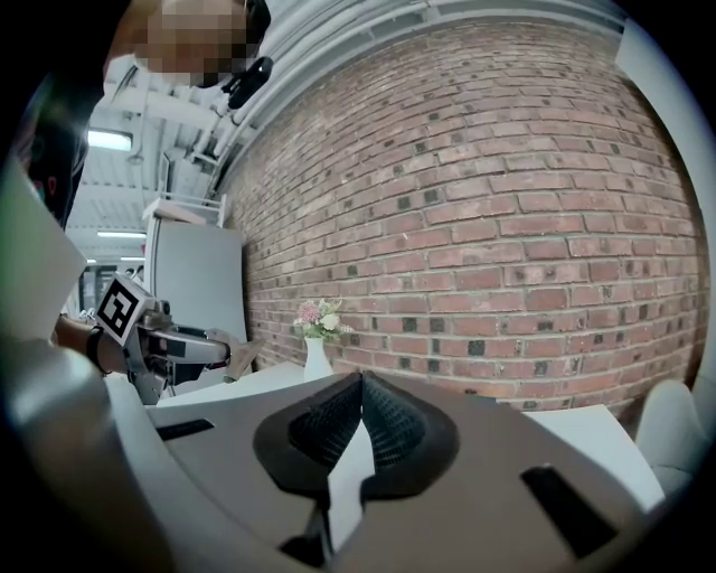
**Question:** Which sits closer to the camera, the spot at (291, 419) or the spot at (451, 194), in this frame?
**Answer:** The spot at (291, 419).

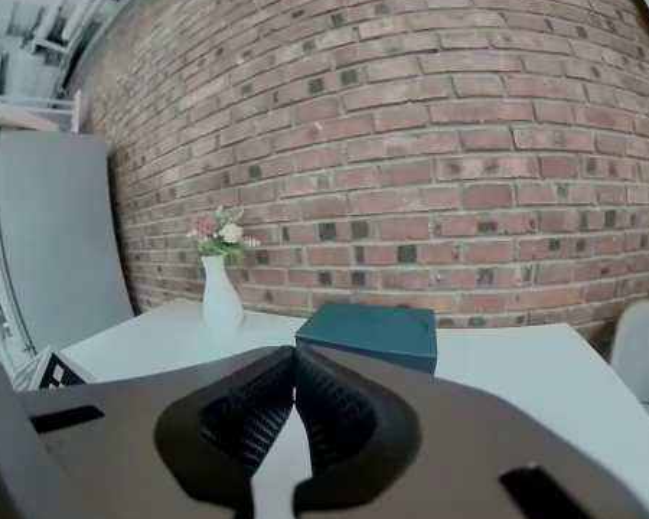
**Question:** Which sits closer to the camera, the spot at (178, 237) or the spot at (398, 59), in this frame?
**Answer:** The spot at (398, 59).

